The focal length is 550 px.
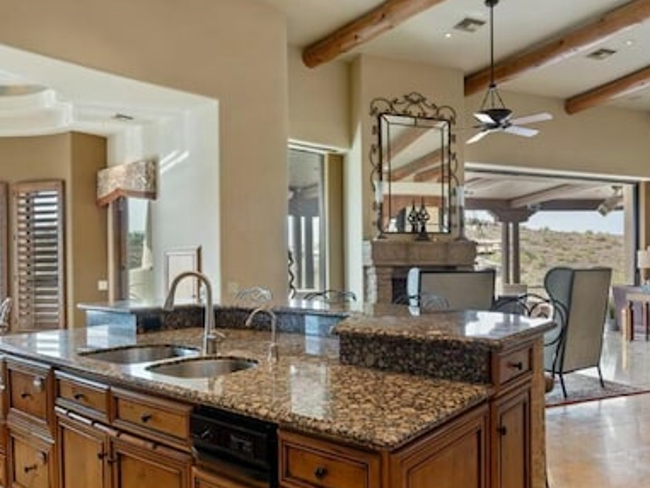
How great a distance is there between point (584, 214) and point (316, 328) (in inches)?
434

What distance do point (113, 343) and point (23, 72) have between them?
2409 millimetres

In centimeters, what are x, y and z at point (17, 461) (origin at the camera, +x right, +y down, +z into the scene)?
(-157, 112, 287)

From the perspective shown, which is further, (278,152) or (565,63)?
(565,63)

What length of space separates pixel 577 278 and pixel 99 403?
4148 mm

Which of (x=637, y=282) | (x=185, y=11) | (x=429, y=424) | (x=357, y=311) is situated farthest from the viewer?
(x=637, y=282)

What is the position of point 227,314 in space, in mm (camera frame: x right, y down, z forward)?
(-606, 450, 3480)

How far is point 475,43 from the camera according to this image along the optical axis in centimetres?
645

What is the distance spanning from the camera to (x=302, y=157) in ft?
23.2

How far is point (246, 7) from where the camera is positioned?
512 centimetres

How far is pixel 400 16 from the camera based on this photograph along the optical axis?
209 inches

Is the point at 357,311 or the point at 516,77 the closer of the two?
the point at 357,311

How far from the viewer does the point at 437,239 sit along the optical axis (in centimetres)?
693

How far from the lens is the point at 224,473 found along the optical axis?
172cm

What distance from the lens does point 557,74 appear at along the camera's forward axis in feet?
24.5

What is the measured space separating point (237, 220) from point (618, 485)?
348 cm

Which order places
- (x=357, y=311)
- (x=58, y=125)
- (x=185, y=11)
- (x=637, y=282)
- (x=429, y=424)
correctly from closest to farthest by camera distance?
1. (x=429, y=424)
2. (x=357, y=311)
3. (x=185, y=11)
4. (x=58, y=125)
5. (x=637, y=282)

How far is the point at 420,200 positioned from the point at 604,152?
13.0 ft

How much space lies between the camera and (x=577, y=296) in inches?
194

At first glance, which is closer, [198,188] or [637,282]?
[198,188]

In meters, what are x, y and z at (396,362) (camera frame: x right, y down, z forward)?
(0.28, 0.46, 2.08)

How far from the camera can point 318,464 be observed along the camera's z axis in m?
1.48

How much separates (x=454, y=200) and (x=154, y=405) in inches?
225
